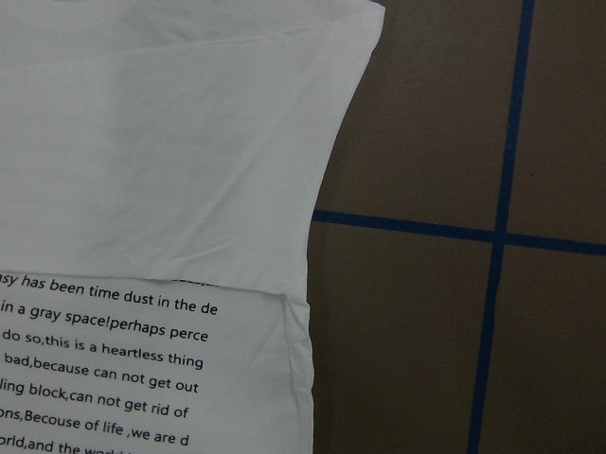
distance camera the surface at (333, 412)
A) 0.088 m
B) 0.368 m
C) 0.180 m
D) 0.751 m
B
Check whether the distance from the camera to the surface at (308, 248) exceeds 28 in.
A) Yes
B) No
B
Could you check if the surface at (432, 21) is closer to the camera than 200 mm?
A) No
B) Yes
A
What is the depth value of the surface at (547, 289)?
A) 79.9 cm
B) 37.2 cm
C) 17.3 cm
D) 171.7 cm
B
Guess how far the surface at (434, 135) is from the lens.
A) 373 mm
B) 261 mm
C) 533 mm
A
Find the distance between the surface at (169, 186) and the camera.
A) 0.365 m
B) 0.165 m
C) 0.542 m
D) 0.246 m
A
